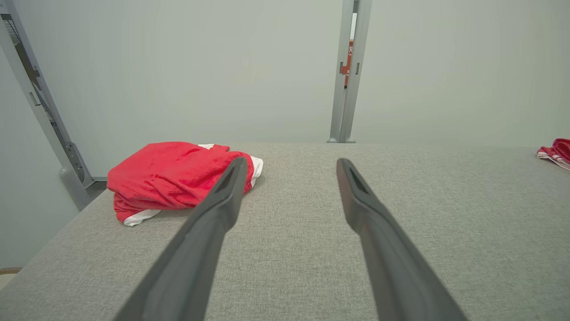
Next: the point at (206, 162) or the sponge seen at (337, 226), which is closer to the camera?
I can't see the sponge here.
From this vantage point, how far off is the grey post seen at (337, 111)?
Approx. 29.7 inches.
